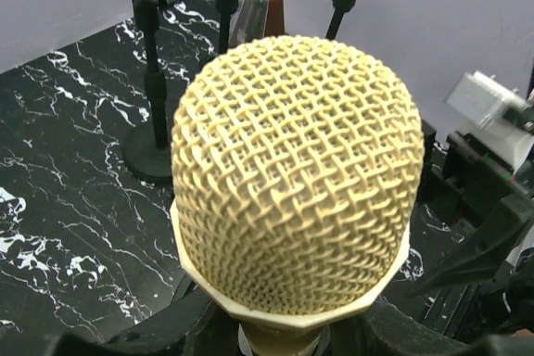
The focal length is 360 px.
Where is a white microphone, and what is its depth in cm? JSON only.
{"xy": [298, 148], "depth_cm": 5.8}
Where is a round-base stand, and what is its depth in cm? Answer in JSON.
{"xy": [146, 161], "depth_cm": 50.1}
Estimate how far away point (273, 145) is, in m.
0.058
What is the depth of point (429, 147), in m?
0.315
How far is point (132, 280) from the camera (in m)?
0.438
